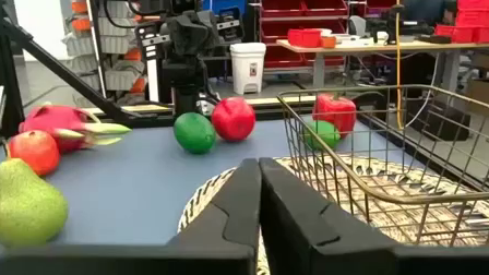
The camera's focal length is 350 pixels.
Q1. If the left and right halves of the photo were swapped, would the pear end up in the left half?
A1. no

Q2. If the image gets a direction arrow showing which way the gripper must move to reach the pear, does it point left or right?
A2. left

